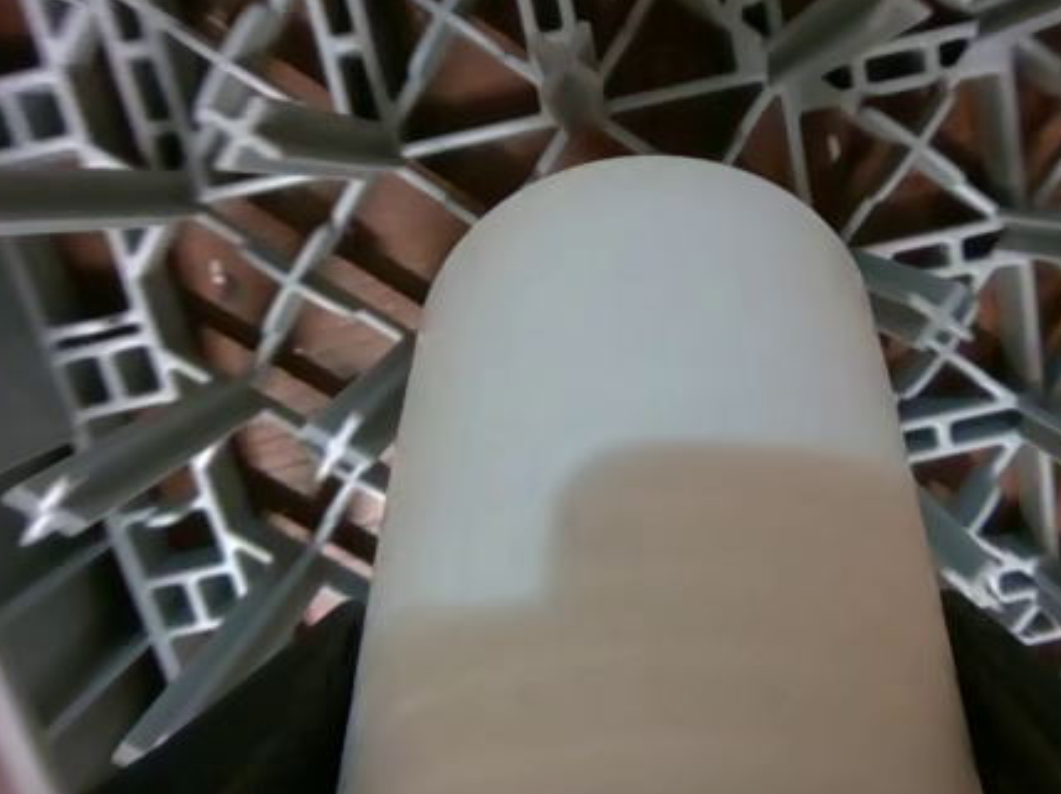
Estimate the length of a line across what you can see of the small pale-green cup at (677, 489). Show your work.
True span ≈ 5.8 cm
Edge pixels: (392, 489), (913, 489)
Apparent span = 913 - 392 = 521 px
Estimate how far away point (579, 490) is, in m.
0.075
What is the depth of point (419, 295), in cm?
22.4
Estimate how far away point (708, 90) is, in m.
0.201
